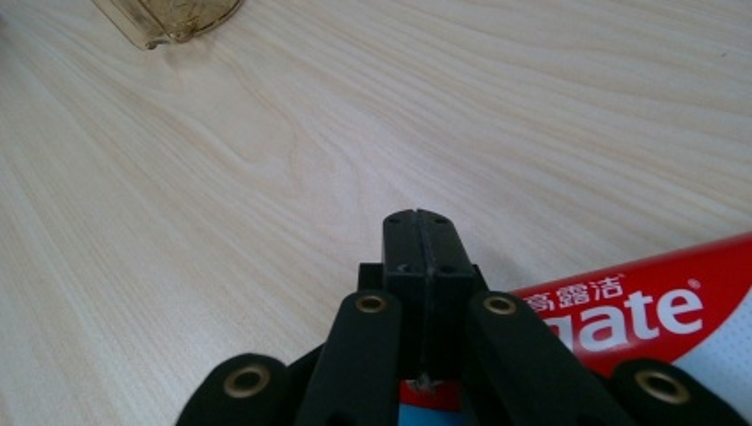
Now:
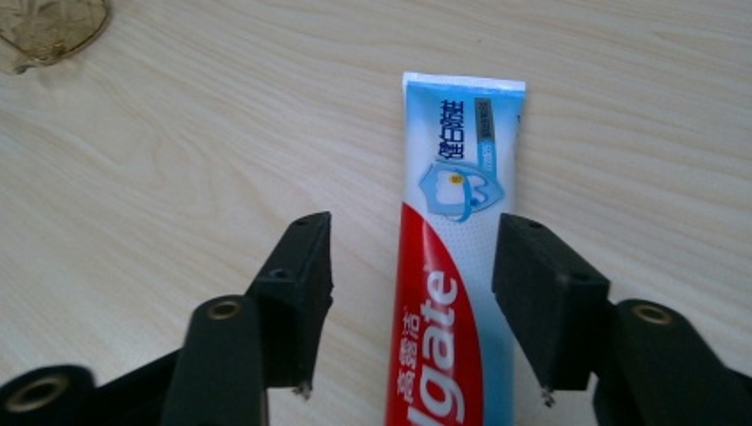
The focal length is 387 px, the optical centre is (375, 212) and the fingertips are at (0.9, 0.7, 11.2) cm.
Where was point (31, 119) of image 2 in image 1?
[154, 101]
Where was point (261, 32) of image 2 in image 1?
[420, 24]
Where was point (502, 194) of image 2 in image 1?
out of view
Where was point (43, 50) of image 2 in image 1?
[175, 27]
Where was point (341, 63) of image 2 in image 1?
[526, 67]
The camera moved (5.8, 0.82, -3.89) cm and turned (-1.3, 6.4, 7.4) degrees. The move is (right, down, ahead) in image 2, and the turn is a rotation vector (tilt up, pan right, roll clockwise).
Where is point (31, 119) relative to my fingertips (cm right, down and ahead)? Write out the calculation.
In image 1: (154, 101)
Lens distortion: small
Without the rotation = (154, 101) rotated by (1.3, -6.4, -7.4) degrees = (76, 117)
Disparity in x = 76 - 31 = 45 px
Pixels from centre = 76 - 375 = -299 px
Depth = (focal length · move right - pixels from centre · move ahead) / disparity = (387 · 5.8 - (-299) · (-3.89)) / 45 = (2244.6 - 1163.11) / 45 = 1081.49 / 45 = 24.0 cm
Right of the camera ≈ -21.6 cm
Down from the camera ≈ -5.8 cm
From the fingertips = (right, down, depth) - fingertips = (-21.6, -5.8, 24.0) - (0.9, 0.7, 11.2) = (-22.5, -6.5, 12.8) cm
If I closed now, would that point be between the fingertips? no
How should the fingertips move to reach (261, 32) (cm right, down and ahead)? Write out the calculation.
In image 1: (420, 24)
Lens distortion: small
Without the rotation = (420, 24) rotated by (1.3, -6.4, -7.4) degrees = (352, 12)
Disparity in x = 352 - 261 = 91 px
Pixels from centre = 352 - 375 = -23 px
Depth = (focal length · move right - pixels from centre · move ahead) / disparity = (387 · 5.8 - (-23) · (-3.89)) / 91 = (2244.6 - 89.47) / 91 = 2155.13 / 91 = 23.7 cm
Right of the camera = (x - centre x) · depth / focal length = (261 - 375) · 23.7 / 387 = -7.0 cm
Down from the camera = (y - centre y) · depth / focal length = (32 - 212) · 23.7 / 387 = -11.0 cm
From the fingertips = (right, down, depth) - fingertips = (-7.0, -11.0, 23.7) - (0.9, 0.7, 11.2) = (-7.9, -11.7, 12.5) cm
If I closed now, would that point be between the fingertips? no
